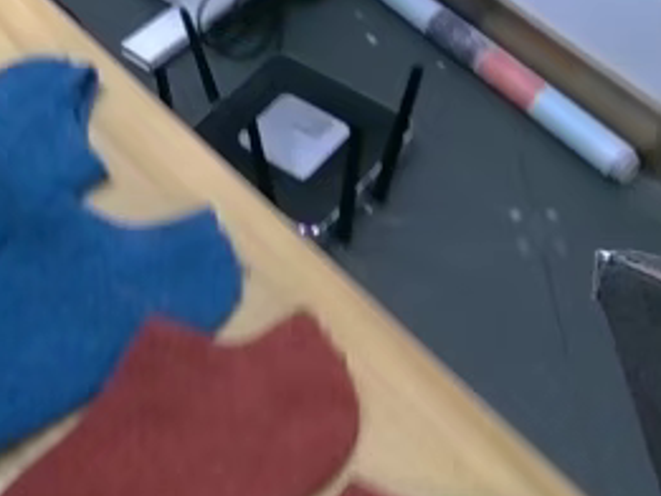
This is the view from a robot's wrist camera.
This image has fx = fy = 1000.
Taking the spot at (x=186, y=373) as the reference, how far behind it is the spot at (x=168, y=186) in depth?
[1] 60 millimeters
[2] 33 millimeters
[1] 60 millimeters
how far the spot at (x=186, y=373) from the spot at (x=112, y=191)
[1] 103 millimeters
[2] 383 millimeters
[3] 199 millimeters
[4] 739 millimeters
[1] 103 millimeters
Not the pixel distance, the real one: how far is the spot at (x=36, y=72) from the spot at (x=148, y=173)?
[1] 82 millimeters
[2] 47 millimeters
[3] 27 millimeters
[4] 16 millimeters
[1] 82 millimeters
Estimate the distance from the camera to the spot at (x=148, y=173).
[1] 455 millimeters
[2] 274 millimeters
[1] 455 millimeters
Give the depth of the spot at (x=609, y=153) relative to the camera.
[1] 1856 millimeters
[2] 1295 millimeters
[2] 1295 millimeters
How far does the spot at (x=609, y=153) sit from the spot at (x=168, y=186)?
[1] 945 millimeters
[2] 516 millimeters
[1] 945 millimeters
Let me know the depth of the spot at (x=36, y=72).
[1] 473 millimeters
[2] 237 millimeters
[1] 473 millimeters
